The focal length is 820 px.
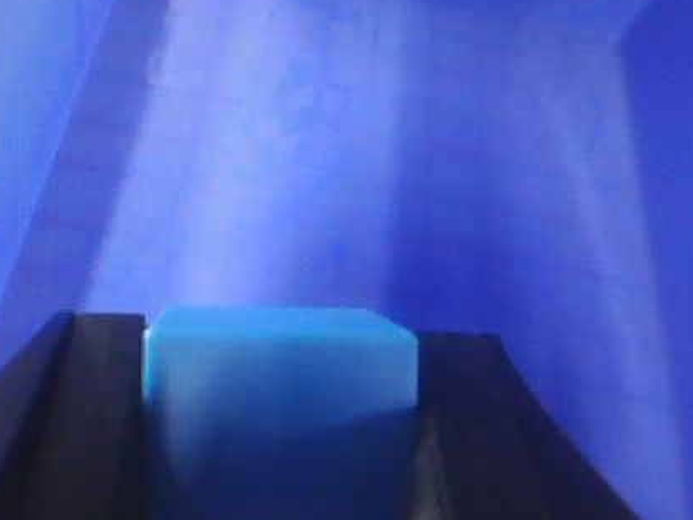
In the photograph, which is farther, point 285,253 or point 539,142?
point 539,142

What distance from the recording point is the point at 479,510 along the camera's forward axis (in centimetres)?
8.1

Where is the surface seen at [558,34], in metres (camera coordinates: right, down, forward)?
(0.133, -0.144, 0.539)

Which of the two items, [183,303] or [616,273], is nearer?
[183,303]

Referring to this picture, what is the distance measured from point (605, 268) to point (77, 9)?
295 millimetres

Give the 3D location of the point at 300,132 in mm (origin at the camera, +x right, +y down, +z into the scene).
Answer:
(-25, -68, 443)

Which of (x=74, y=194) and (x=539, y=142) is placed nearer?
(x=74, y=194)

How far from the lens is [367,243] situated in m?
0.417

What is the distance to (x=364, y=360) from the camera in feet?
0.326

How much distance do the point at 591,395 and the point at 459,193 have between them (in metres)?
0.119

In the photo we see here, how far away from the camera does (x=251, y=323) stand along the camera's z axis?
10.0 centimetres

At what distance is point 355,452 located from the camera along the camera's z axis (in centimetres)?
10.0

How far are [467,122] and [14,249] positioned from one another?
0.849 ft

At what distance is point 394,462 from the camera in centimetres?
10.0

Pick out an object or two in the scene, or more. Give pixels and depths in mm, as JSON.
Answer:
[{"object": "light blue block", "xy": [275, 427], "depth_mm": 99}]

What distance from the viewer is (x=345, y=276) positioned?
1.322 feet

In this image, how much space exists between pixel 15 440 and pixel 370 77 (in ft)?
1.378

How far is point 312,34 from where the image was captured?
1.590 ft
